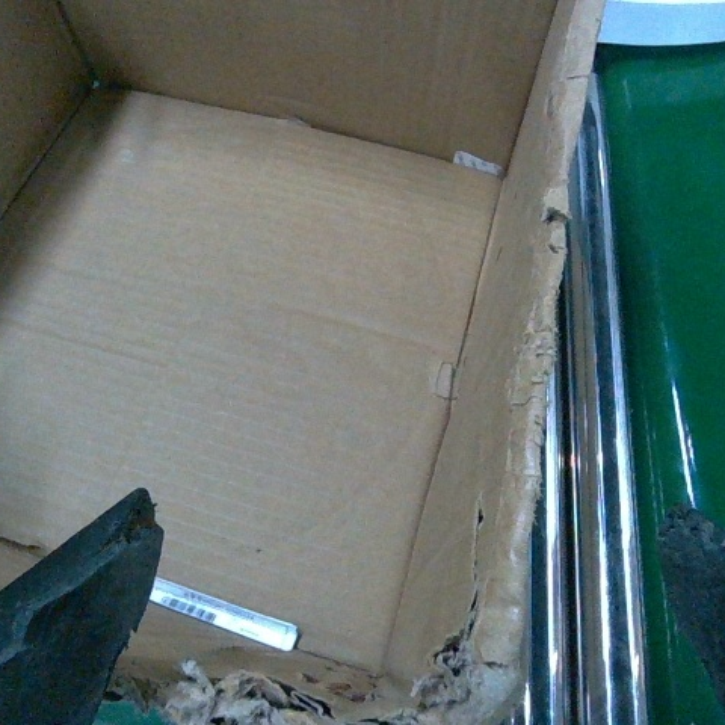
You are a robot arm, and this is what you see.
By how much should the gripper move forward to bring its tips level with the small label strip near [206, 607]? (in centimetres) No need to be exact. 11 centimetres or so.
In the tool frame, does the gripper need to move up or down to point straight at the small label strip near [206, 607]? Move down.
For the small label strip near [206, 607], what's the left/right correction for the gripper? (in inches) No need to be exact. Something like 3 inches left.
